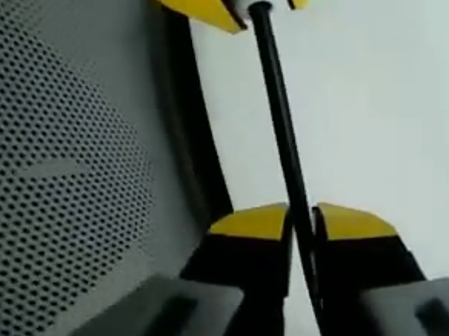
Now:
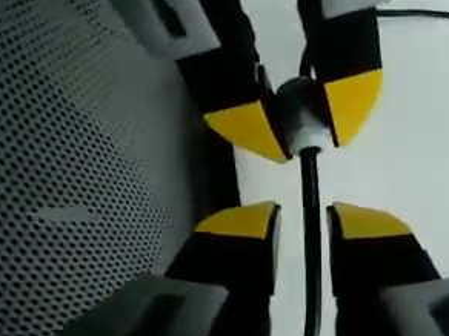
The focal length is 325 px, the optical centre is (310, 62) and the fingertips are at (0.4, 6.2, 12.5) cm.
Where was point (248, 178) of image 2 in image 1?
[218, 113]
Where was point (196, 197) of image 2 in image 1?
[173, 143]
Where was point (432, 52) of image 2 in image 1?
out of view
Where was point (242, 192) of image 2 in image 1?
[214, 130]
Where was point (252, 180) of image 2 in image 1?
[222, 114]
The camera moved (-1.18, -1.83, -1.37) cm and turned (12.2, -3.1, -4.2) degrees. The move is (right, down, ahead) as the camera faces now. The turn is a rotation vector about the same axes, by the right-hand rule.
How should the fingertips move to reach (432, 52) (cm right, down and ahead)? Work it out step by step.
In image 1: out of view, so can't triangulate
Depth ≈ 28.6 cm
Right of the camera ≈ 11.4 cm
Down from the camera ≈ -0.9 cm
From the fingertips = (right, down, depth) - fingertips = (11.4, -0.9, 28.6) - (0.4, 6.2, 12.5) = (11.0, -7.1, 16.1) cm
If I closed now, would that point be between the fingertips? no
